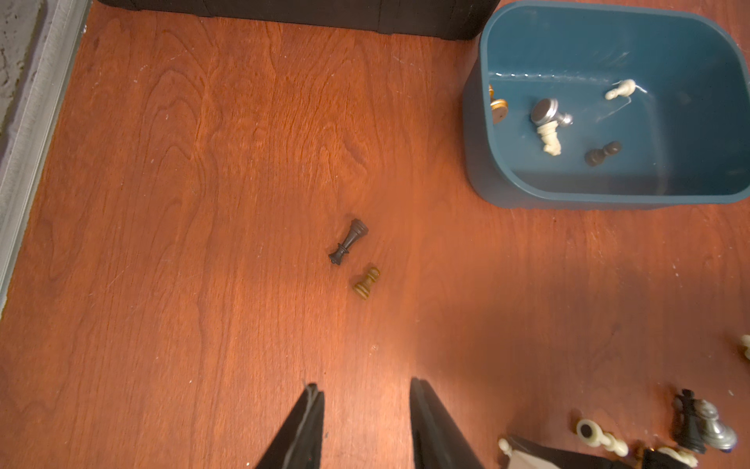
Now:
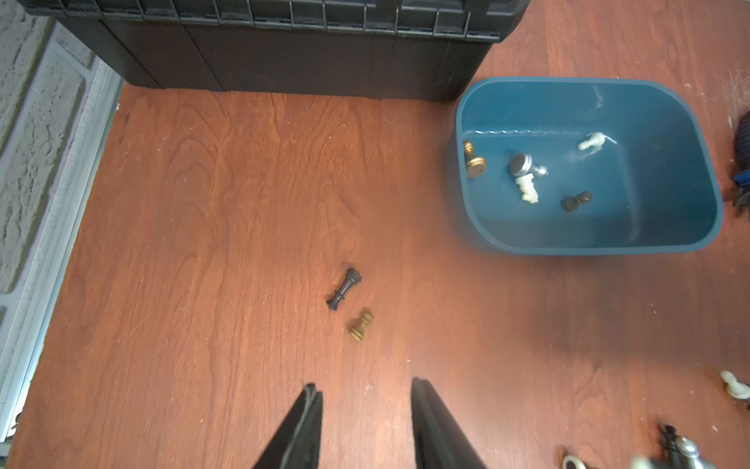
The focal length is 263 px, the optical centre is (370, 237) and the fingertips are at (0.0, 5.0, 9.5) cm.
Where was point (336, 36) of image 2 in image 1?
out of view
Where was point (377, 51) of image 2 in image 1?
out of view
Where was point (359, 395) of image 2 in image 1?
[364, 356]
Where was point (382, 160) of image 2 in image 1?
[391, 102]
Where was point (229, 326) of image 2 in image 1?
[220, 281]
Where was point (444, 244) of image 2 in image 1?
[458, 198]
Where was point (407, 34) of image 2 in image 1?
out of view
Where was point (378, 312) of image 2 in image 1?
[385, 268]
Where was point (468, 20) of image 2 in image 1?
out of view
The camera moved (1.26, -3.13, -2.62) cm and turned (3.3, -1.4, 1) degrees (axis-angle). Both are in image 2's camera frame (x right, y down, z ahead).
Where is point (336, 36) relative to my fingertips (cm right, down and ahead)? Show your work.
Match in image 1: out of view, so can't triangulate
Estimated depth ≈ 23.0 cm
Right of the camera ≈ -3.0 cm
Down from the camera ≈ -16.5 cm
From the fingertips = (right, down, depth) − fingertips = (-3.0, -16.5, 23.0) − (0.0, 5.0, 9.5) = (-3.0, -21.5, 13.5) cm
Between the fingers? no
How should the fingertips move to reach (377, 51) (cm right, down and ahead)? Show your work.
Match in image 1: out of view, so can't triangulate
Estimated depth ≈ 24.6 cm
Right of the camera ≈ 0.6 cm
Down from the camera ≈ -16.4 cm
From the fingertips = (right, down, depth) − fingertips = (0.6, -16.4, 24.6) − (0.0, 5.0, 9.5) = (0.6, -21.4, 15.1) cm
Between the fingers? no
